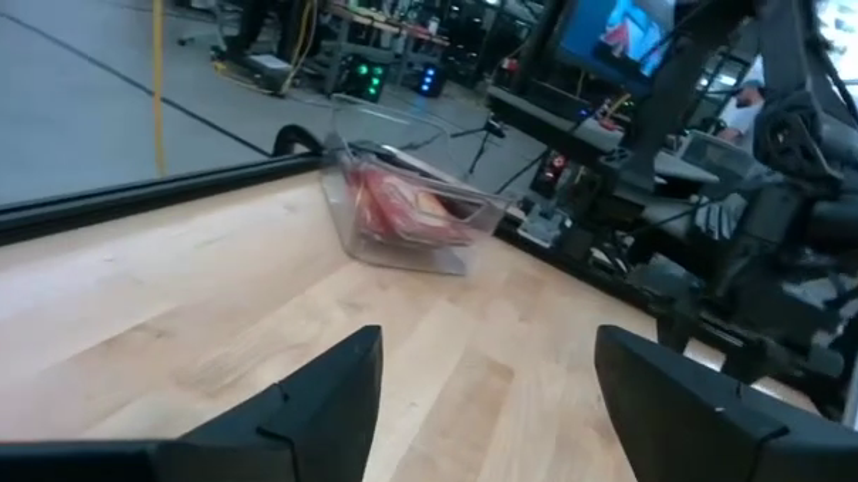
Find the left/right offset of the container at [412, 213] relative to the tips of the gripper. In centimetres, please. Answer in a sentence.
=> The lateral move that lines the hand up with the container at [412, 213] is 4.8 cm to the left.
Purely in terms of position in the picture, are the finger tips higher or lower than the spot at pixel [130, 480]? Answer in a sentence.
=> The finger tips are higher in the picture.
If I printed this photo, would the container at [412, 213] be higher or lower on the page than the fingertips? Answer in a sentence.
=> In the photo, the container at [412, 213] appears higher than the fingertips.
